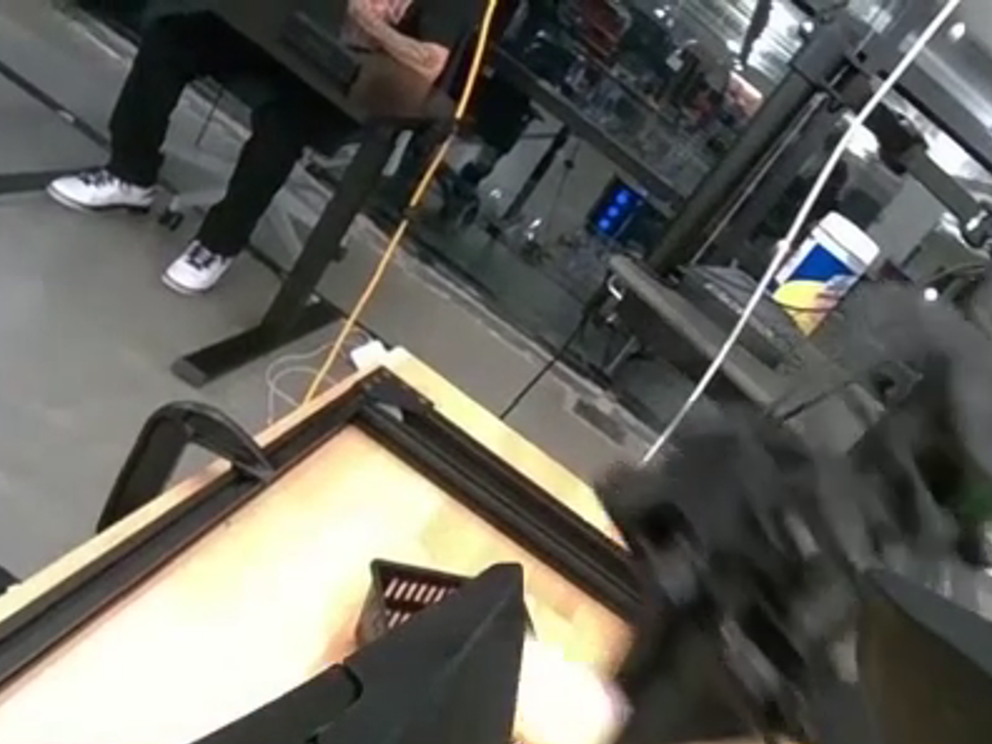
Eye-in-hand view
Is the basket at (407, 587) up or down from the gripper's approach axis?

down

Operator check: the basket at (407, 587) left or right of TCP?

left

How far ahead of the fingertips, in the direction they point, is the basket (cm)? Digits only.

36.3

